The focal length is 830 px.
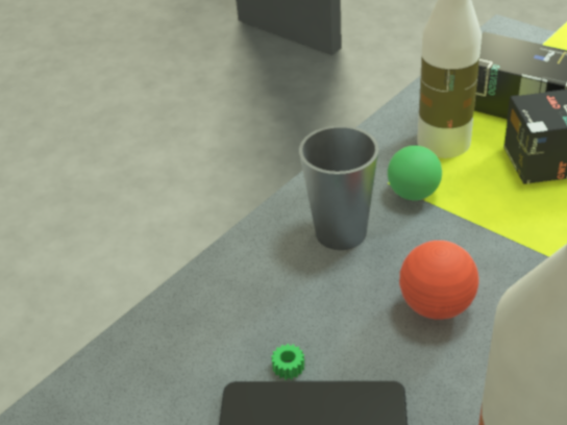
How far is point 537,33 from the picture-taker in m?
1.11

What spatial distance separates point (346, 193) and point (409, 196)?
11.0 cm

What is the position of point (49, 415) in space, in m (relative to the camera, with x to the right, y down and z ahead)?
(-0.195, 0.169, 0.699)

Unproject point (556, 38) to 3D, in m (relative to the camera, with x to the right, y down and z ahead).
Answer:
(0.363, -0.232, 1.099)

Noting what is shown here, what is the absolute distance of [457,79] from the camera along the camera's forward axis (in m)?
0.85

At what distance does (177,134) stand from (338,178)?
139.2cm

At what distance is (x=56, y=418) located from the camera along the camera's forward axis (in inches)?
27.40

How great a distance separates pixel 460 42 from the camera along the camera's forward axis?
82.8 cm

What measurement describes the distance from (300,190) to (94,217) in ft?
3.53

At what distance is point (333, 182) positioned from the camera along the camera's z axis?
754 millimetres

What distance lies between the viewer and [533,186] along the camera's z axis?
0.88m

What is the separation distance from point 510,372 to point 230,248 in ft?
1.46

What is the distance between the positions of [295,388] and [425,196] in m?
0.26

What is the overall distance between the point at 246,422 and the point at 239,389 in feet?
0.11

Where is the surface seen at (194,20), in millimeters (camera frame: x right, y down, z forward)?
(-272, -587, 2541)

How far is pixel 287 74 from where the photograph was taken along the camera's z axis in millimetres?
2276

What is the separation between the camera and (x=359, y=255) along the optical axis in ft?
2.68

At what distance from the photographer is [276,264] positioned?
0.81m
